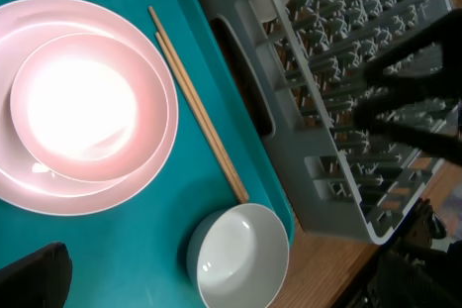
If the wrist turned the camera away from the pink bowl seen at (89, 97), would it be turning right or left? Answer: right
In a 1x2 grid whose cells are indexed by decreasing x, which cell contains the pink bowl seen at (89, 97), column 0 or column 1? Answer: column 1
